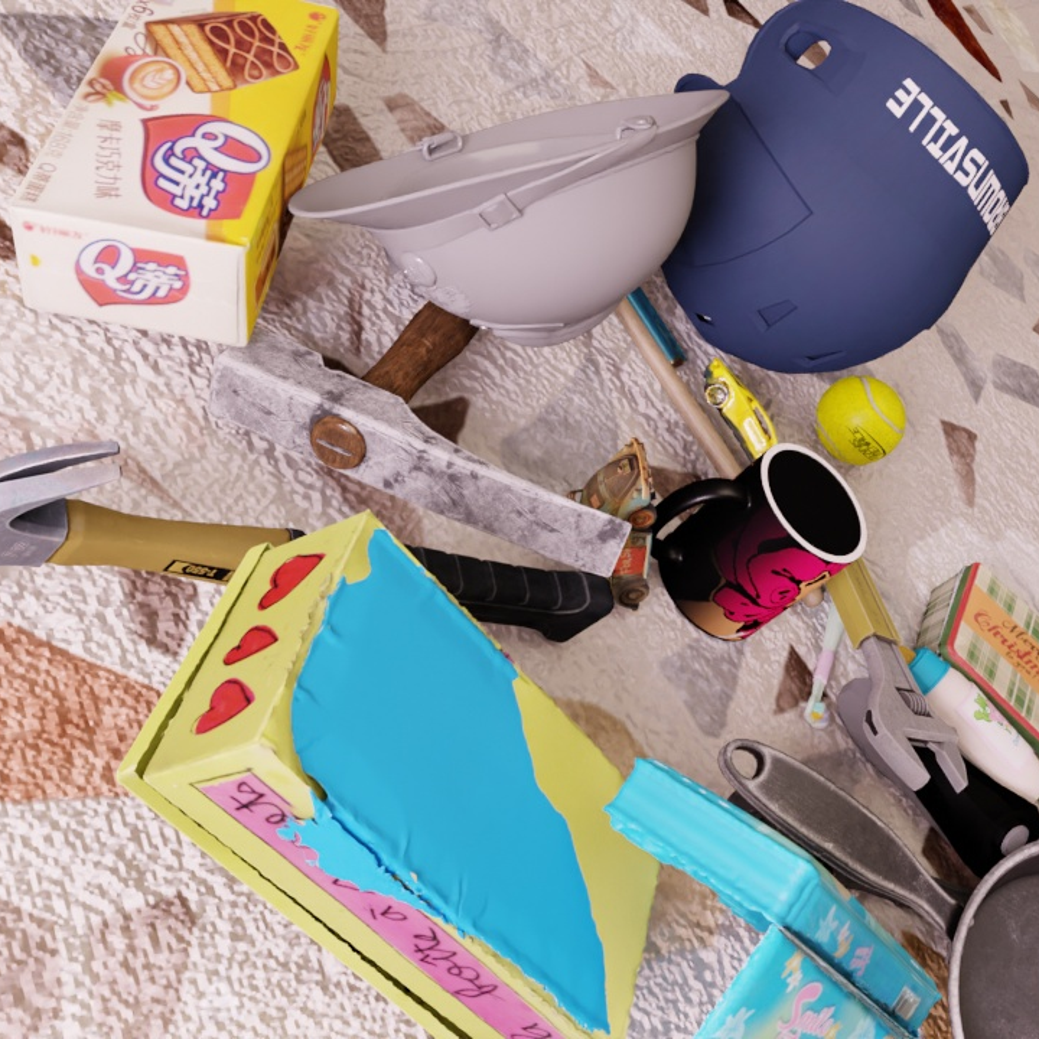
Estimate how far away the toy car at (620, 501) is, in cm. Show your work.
Opposite edges: (636, 439), (633, 609)
Real size ~ 9.5 cm
Size in pixels = sqrt((636 - 633)**2 + (609 - 439)**2) = 170 px
Focal length ~ 1320 px
Depth = focal length * real size / size in pixels = 1320 * 9.5 / 170 = 73.8 cm
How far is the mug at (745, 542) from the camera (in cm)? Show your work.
Opposite edges: (668, 595), (839, 474)
Real size ~ 12.5 cm
Size in pixels = sqrt((839 - 668)**2 + (595 - 474)**2) = 209 px
Depth = focal length * real size / size in pixels = 1320 * 12.5 / 209 = 78.9 cm
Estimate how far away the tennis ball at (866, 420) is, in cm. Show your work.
Opposite edges: (816, 420), (906, 420)
Real size ~ 6.7 cm
Size in pixels = 906 - 816 = 90 px
Depth = focal length * real size / size in pixels = 1320 * 6.7 / 90 = 98.3 cm
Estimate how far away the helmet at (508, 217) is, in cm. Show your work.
Opposite edges: (289, 203), (717, 109)
Real size ~ 24.0 cm
Size in pixels = sqrt((717 - 289)**2 + (203 - 109)**2) = 438 px
Depth = focal length * real size / size in pixels = 1320 * 24.0 / 438 = 72.3 cm
